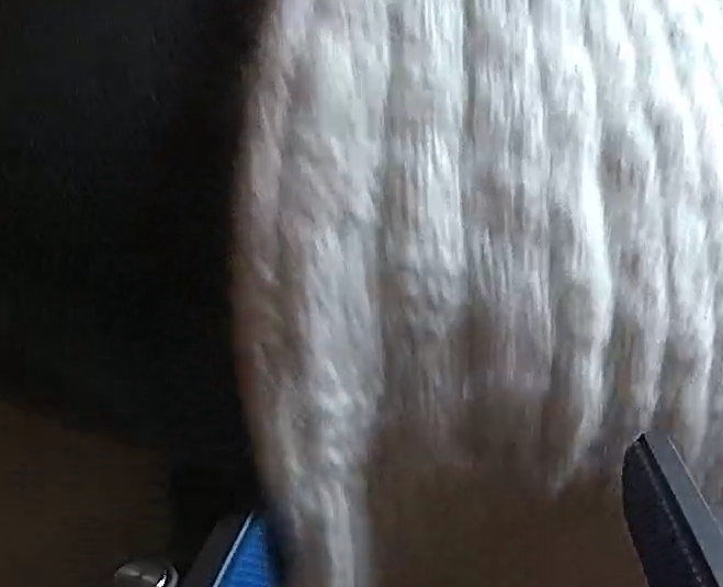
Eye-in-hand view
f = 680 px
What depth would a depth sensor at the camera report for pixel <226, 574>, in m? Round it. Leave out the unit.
0.09
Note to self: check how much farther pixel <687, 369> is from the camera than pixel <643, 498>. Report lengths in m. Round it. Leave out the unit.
0.03
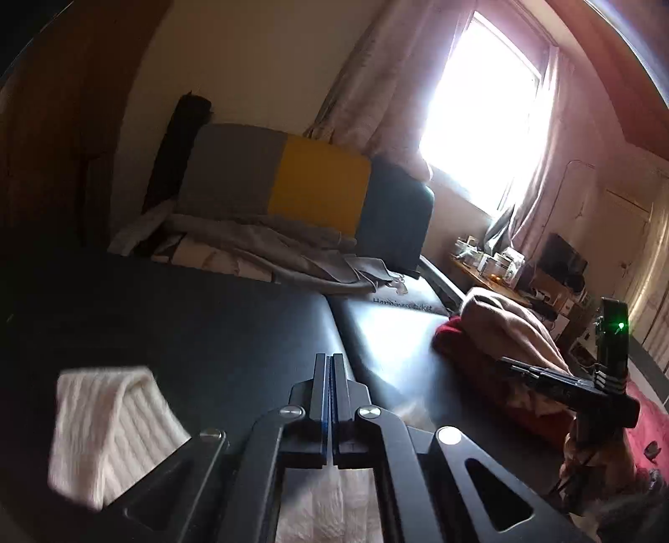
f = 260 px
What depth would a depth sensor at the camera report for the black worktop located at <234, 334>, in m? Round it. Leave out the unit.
0.38
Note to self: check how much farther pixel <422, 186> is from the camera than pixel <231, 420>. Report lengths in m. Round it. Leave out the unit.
0.91
